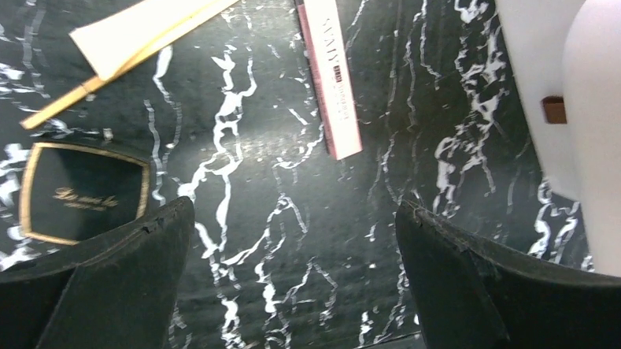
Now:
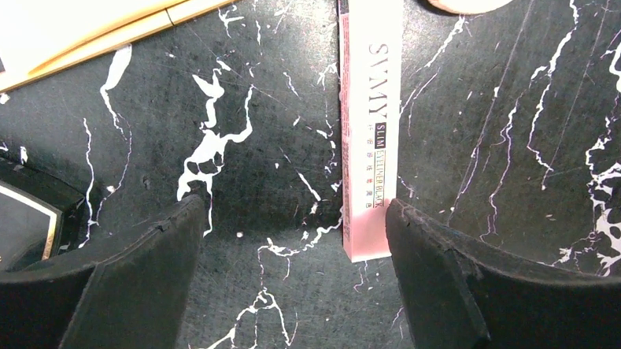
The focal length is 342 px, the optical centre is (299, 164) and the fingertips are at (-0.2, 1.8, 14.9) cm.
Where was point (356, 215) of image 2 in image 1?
[334, 128]
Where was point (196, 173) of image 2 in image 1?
[225, 122]
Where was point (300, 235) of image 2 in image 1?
[298, 151]
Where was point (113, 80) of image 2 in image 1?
[162, 70]
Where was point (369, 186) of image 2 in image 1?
[338, 107]
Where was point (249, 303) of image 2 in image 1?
[274, 208]
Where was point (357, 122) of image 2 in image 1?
[323, 68]
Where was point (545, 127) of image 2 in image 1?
[428, 50]
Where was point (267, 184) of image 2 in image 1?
[272, 121]
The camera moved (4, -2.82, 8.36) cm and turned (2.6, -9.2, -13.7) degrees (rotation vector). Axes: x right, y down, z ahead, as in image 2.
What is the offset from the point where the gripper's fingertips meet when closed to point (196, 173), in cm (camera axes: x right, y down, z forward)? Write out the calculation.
In image 1: (225, 122)
Lens distortion: small
Corrected for the turn = (225, 122) rotated by (-2.6, 9.2, 13.7) degrees = (291, 129)
Shift in x = 291 - 196 = 95 px
Pixels from centre = 291 - 299 = -8 px
Depth = (focal length * move right - pixels from centre * move ahead) / shift = (342 * 4 - (-8) * 8.36) / 95 = (1368 - (-66.88)) / 95 = 1434.88 / 95 = 15.1 cm
Right of the camera = (x - centre x) * depth / focal length = (196 - 299) * 15.1 / 342 = -4.5 cm
Down from the camera = (y - centre y) * depth / focal length = (173 - 164) * 15.1 / 342 = 0.4 cm
From the fingertips = (right, down, depth) - fingertips = (-4.5, 0.4, 15.1) - (-0.2, 1.8, 14.9) = (-4.3, -1.4, 0.2) cm
Between the fingers? maybe
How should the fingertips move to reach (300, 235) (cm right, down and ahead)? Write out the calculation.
In image 1: (298, 151)
Lens distortion: small
Corrected for the turn = (298, 151) rotated by (-2.6, 9.2, 13.7) degrees = (354, 173)
Shift in y = 173 - 235 = -62 px
Pixels from centre = 173 - 164 = 9 px
Depth = (focal length * move down - pixels from centre * move ahead) / shift = (342 * (-2.82) - 9 * 8.36) / (-62) = (-964.44 - 75.24) / (-62) = -1039.68 / (-62) = 16.8 cm
Right of the camera = (x - centre x) * depth / focal length = (300 - 299) * 16.8 / 342 = 0.0 cm
Down from the camera = (y - centre y) * depth / focal length = (235 - 164) * 16.8 / 342 = 3.5 cm
From the fingertips = (right, down, depth) - fingertips = (0.0, 3.5, 16.8) - (-0.2, 1.8, 14.9) = (0.2, 1.7, 1.9) cm
Between the fingers? no
